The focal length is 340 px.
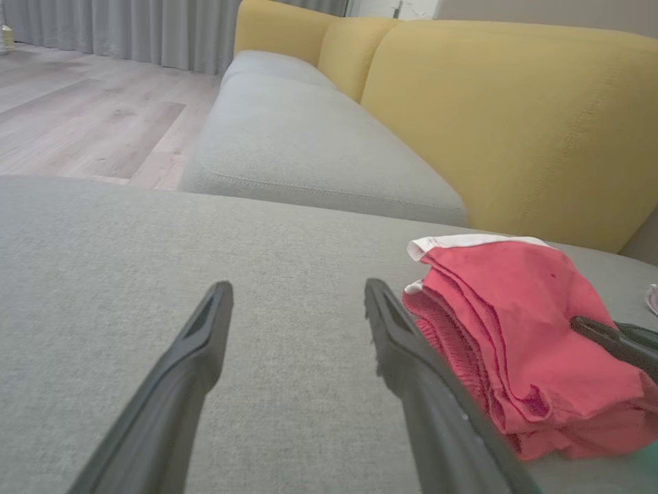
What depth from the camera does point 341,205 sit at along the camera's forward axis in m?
0.60

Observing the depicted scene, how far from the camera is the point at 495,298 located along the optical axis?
0.23 m

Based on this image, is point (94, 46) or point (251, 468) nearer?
point (251, 468)

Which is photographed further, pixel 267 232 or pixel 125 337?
pixel 267 232

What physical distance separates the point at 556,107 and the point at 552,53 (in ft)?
0.40

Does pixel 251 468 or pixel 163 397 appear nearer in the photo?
pixel 163 397

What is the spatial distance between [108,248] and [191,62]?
11.792 ft

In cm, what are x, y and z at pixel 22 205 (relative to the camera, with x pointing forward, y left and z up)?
(28.9, 29.2, 4.1)

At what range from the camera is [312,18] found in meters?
2.43

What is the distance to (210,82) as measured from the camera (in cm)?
290.4

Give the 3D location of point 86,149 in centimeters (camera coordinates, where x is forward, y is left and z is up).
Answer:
(123.6, 95.4, 38.9)

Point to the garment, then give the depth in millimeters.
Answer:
[515,322], 219 millimeters

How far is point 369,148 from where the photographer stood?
739 millimetres

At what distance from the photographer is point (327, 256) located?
1.052 feet

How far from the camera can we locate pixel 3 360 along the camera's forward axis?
160 millimetres

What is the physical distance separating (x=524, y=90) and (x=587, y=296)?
54.5 cm

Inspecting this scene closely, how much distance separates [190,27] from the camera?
3.01m

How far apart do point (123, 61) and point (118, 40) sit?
0.20m
